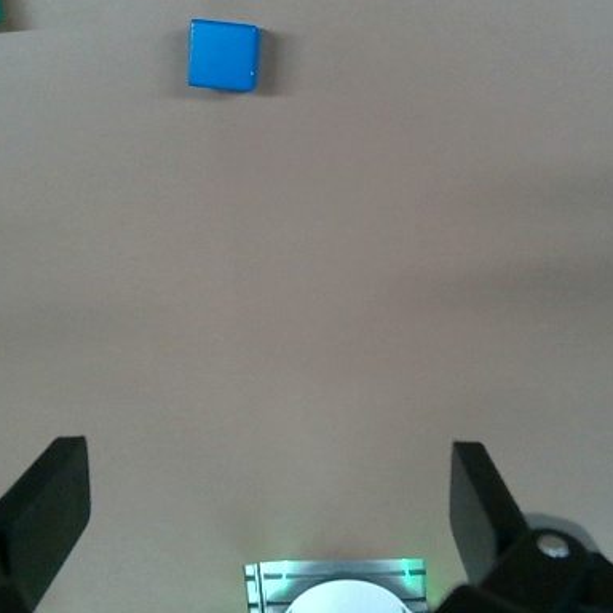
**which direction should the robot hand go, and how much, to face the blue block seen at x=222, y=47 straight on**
56 millimeters left and 162 millimeters up in the gripper frame.

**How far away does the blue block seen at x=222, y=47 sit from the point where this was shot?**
460 millimeters, roughly.

